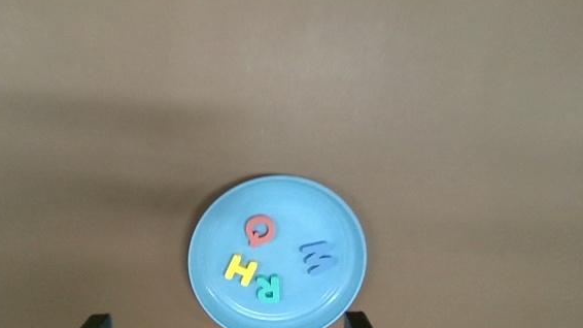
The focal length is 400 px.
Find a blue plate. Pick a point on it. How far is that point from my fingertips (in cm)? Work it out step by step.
Where the fingertips would meet: pixel (229, 318), depth ≈ 16.4 cm
Blue plate: pixel (277, 248), depth ≈ 45.5 cm
Ahead = object depth - fingertip depth = 45.5 - 16.4 = 29.1 cm
Right of the fingertips ≈ 3.5 cm
Down from the fingertips ≈ 2.6 cm
Total distance = √(ahead² + right² + down²) = √(29.1² + 3.5² + 2.6²) = 29.4 cm
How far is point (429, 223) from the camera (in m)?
0.46
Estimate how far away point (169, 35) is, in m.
0.41
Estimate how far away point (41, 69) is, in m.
0.41
